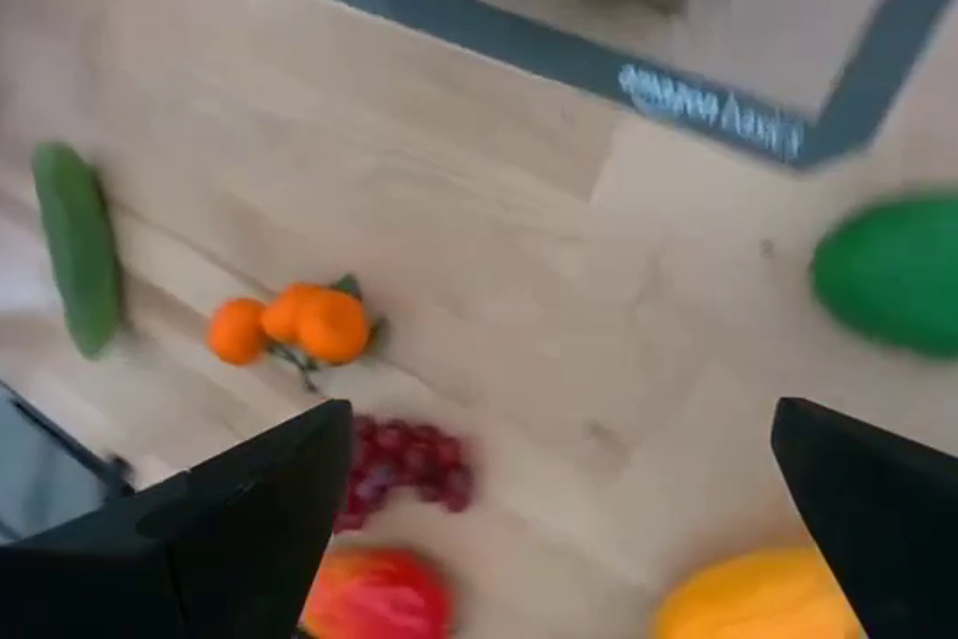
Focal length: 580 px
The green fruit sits 0.177 metres from the gripper's fingertips.
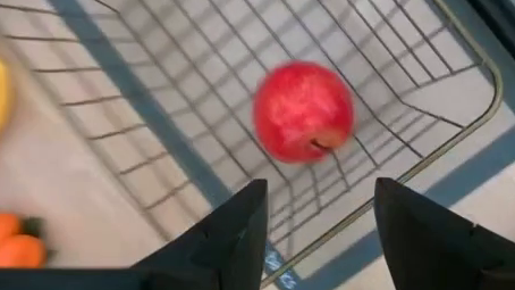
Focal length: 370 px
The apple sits 0.164 metres from the gripper's fingertips.
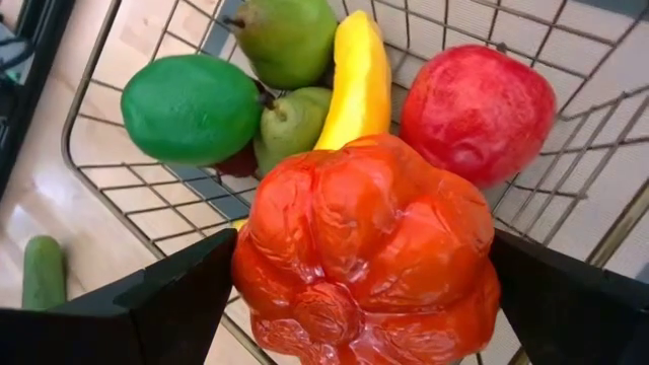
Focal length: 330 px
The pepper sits 0.030 metres from the gripper's fingertips.
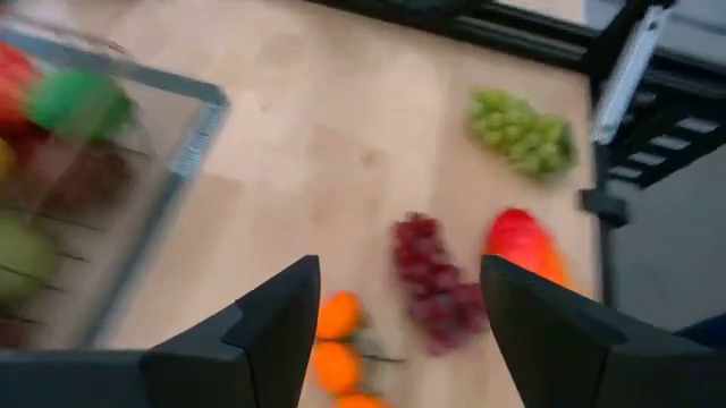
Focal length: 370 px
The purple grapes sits 0.205 metres from the gripper's fingertips.
